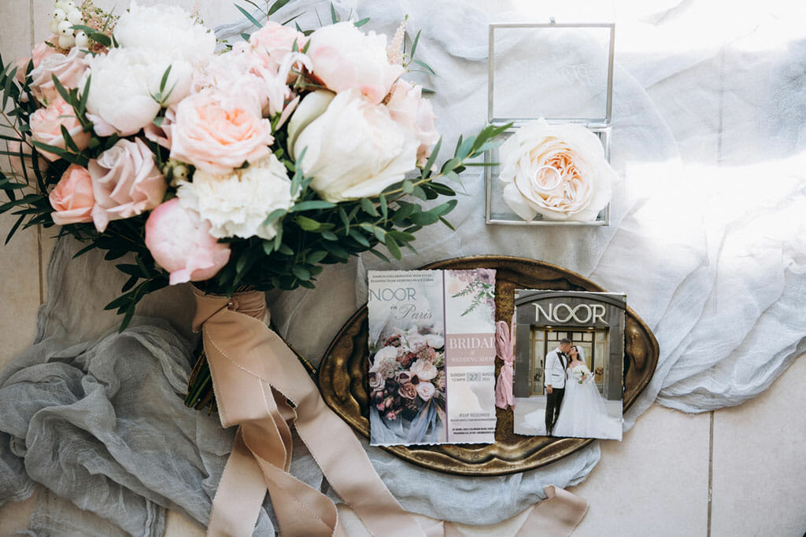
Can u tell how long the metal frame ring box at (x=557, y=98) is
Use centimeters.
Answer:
14.6 centimeters
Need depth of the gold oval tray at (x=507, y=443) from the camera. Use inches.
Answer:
19.9 inches
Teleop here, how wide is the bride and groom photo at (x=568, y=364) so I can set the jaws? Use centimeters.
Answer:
7.7 centimeters
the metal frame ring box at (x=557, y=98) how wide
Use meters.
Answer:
0.091 meters
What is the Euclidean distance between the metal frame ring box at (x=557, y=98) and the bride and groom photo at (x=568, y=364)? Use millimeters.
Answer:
190 millimeters
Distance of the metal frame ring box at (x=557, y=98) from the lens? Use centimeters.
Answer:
49.0 centimeters
